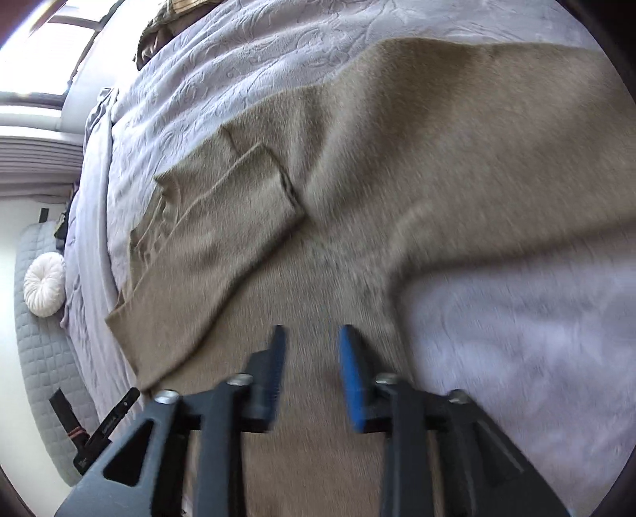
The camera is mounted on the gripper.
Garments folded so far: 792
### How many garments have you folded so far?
I have folded 792 garments so far.

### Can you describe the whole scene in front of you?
A brown knitted garment lies on a pale, textured bedspread, with one sleeve folded across it and the other stretched out to the right. My dark gripper jaws reach in from the bottom of the view. At the left are a quilted grey surface with a round white cushion-like object on it, a curtain and a bright window.

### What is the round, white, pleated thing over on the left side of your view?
It looks like a small round cushion.

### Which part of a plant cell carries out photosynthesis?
The chloroplast

### The spot at pixel (485, 262) and the spot at pixel (336, 301): which one is nearer to the camera? Answer in a sentence.
The spot at pixel (485, 262) is closer to the camera.

### quick check: the sleeve seen at (215, 222) or the sweater seen at (417, 167) closer to cam? Tell me briefly.
The sweater.

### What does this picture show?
It shows a partly folded brown sweater on a light bedspread, seen from above my gripper's two jaws.

### What's the camera depth reading for the spot at pixel (431, 255)? Answer in a sentence.
That's 10.2 centimetres.

